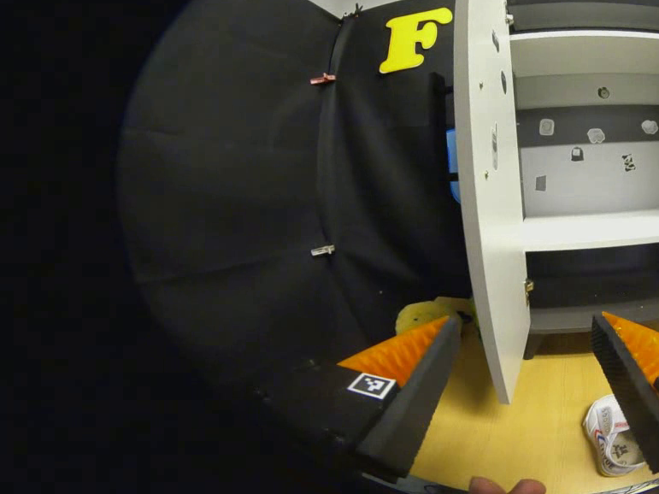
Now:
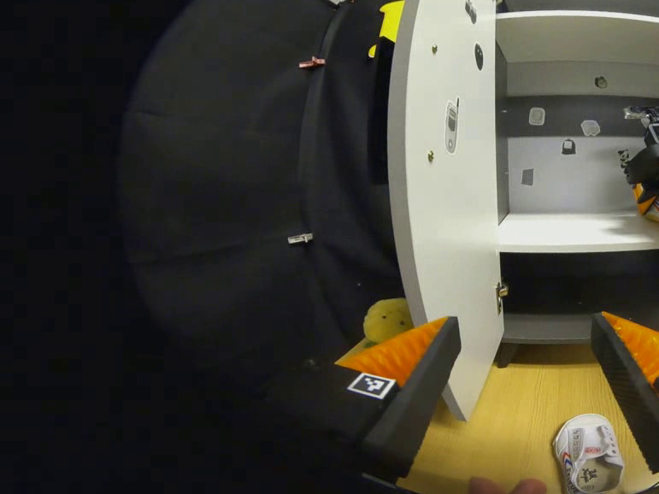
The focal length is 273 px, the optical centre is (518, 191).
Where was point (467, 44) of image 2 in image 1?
[495, 73]
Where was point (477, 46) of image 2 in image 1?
[502, 73]
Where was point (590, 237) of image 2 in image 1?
[600, 234]
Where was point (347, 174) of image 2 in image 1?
[366, 186]
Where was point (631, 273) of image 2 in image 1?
[639, 266]
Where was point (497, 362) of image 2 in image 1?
[526, 354]
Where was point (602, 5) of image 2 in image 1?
[600, 20]
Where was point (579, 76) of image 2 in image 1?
[583, 88]
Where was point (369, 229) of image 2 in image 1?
[390, 238]
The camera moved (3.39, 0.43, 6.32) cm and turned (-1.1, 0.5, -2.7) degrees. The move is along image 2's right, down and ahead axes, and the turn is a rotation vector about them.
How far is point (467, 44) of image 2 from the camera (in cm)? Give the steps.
Same point in image 1: (495, 73)
Lens distortion: too large to triangulate
Estimated depth ≈ 26.4 cm
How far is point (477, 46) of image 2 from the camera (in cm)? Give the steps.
Same point in image 1: (502, 73)
Lens distortion: too large to triangulate
Estimated depth ≈ 30.3 cm
